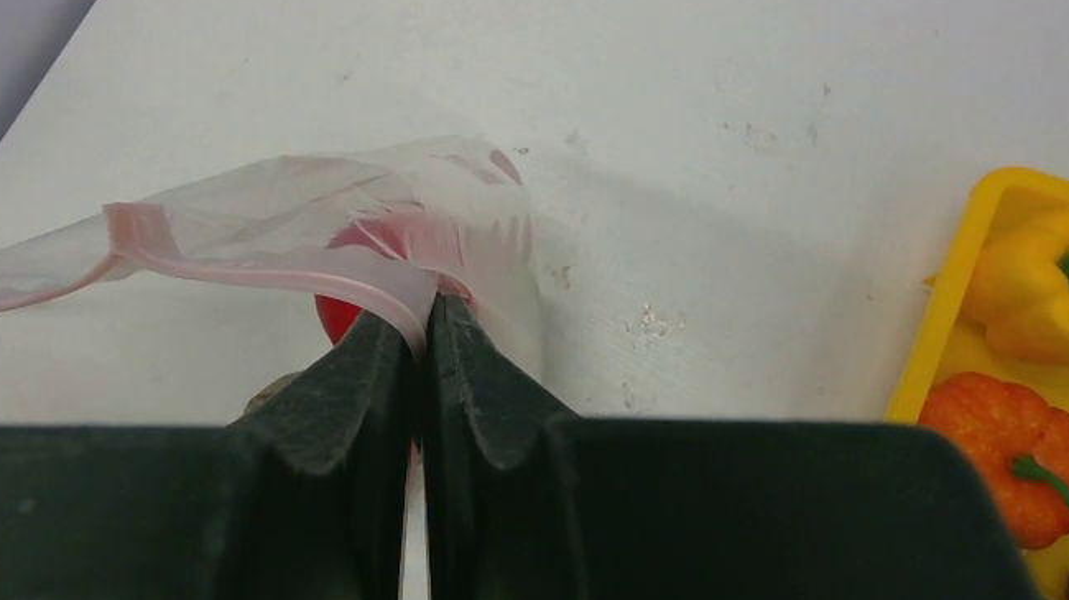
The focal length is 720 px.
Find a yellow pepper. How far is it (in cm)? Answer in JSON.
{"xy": [1048, 286], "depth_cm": 33.5}
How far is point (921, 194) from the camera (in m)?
0.439
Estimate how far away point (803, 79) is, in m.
0.480
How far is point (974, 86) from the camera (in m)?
0.450
